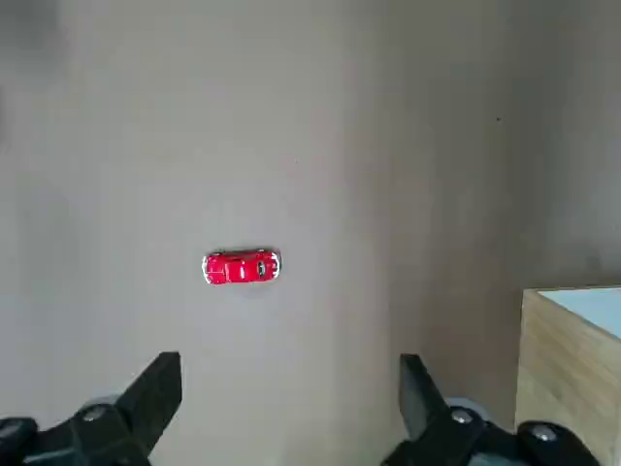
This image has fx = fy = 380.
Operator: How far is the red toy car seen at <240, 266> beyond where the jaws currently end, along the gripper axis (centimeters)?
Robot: Looks like 39.4 centimeters.
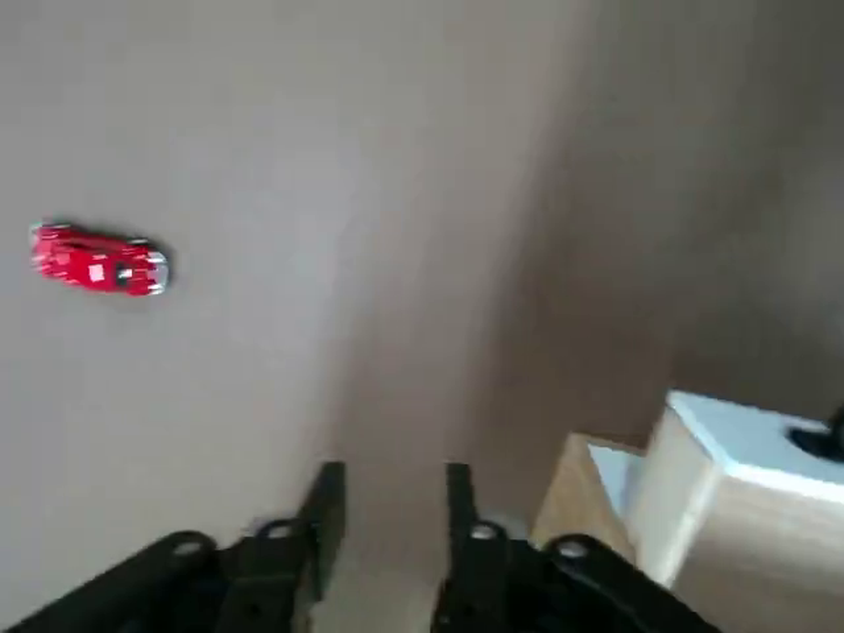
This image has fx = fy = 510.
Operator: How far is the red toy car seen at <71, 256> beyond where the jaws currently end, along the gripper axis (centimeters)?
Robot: Looks like 26.5 centimeters.
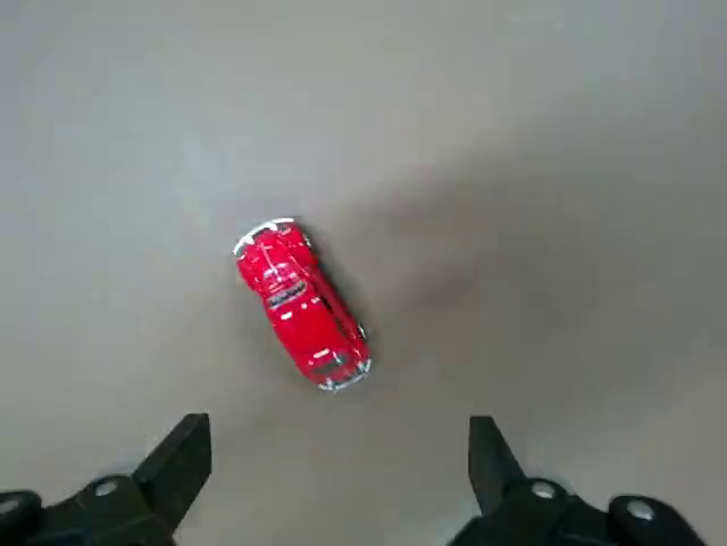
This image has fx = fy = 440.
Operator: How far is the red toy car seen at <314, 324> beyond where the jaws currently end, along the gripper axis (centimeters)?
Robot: Looks like 10.6 centimeters.
